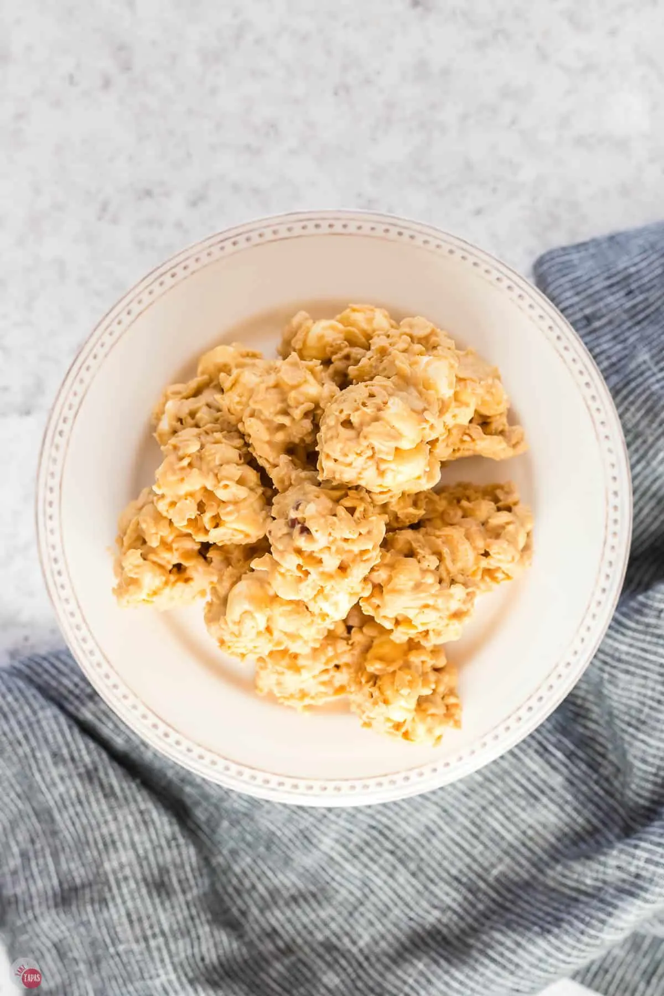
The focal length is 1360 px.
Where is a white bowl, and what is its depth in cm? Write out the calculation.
Location: (504, 622)
Endpoints: (42, 554), (623, 454)
Span in the image = sqrt((623 - 42)^2 + (554 - 454)^2) = 590 px
True span: about 22.2 cm
Distance from the camera = focal length * true span / span in the image = 1360 * 22.2 / 590 = 51.2 cm
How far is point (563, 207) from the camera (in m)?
0.584
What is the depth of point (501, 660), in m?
0.519
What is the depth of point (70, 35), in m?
0.585
